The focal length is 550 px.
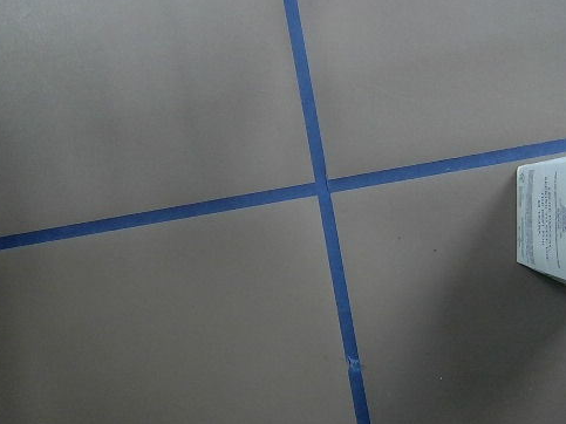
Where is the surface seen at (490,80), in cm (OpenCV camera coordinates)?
(14.7, -9.4, 38.2)

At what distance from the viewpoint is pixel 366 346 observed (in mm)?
400

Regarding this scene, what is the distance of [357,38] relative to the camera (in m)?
0.391

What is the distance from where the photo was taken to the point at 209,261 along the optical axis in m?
0.409

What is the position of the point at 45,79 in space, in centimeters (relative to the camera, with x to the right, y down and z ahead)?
(-17.9, -10.1, 41.7)

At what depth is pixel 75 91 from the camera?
1.361 ft

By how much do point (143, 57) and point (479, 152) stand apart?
25.6 centimetres

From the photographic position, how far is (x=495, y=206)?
386 millimetres

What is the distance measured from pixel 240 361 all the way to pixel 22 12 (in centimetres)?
31.0

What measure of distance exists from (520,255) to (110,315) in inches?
11.96

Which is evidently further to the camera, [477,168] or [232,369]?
[232,369]

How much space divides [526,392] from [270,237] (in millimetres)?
217

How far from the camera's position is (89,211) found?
16.44 inches

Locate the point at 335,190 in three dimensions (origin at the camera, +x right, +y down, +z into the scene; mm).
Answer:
(39, -16, 397)

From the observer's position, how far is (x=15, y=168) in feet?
1.385

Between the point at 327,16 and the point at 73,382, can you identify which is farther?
the point at 73,382

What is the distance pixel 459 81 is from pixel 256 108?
14.8 cm

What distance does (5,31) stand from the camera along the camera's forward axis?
1.373ft

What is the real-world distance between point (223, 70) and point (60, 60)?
0.409 feet

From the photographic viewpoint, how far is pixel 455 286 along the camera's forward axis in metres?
0.391
